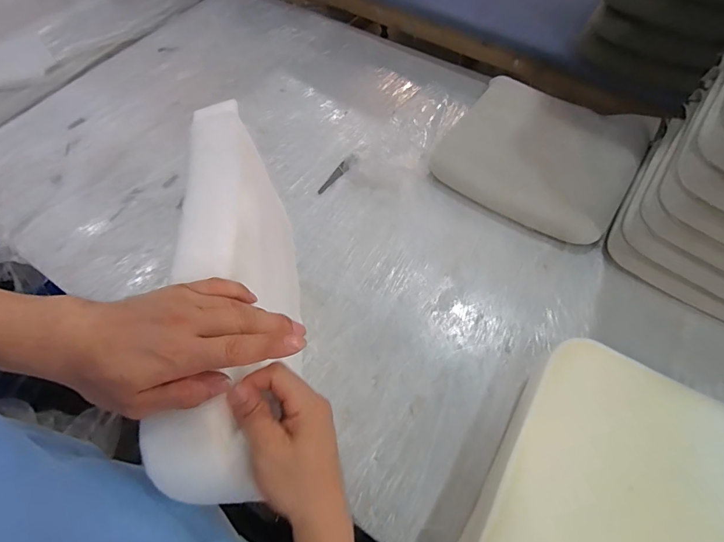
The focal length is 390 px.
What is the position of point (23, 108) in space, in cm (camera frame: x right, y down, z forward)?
(-101.7, -49.0, 117.2)

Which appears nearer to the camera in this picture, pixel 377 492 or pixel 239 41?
pixel 377 492

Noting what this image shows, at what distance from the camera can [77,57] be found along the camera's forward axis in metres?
1.278

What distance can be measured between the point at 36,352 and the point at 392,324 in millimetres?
614

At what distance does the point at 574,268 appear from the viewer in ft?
2.787

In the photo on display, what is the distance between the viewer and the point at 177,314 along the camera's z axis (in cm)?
29.6

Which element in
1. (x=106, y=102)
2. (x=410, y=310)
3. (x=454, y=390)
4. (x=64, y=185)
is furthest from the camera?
(x=106, y=102)

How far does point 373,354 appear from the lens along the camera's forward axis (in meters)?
0.785

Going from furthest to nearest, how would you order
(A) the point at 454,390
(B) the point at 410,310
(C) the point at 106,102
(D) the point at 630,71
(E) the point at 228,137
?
(C) the point at 106,102
(D) the point at 630,71
(B) the point at 410,310
(A) the point at 454,390
(E) the point at 228,137

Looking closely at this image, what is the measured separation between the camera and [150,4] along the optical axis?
4.784 ft

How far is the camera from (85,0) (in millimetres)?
1542

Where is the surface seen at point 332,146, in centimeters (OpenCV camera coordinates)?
(-8.2, -34.5, 106.0)

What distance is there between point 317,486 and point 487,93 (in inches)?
41.40

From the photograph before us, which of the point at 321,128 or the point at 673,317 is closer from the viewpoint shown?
the point at 673,317

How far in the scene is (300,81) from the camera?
3.919ft

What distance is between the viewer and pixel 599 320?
786 mm

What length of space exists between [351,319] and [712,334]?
72.9 cm

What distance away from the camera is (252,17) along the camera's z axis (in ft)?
4.483

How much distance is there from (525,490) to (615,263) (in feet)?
1.719

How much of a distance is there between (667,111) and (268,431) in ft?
3.755

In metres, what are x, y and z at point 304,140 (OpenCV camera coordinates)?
(-0.160, -0.367, 1.079)

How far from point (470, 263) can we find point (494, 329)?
0.161m

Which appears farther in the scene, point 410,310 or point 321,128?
point 321,128
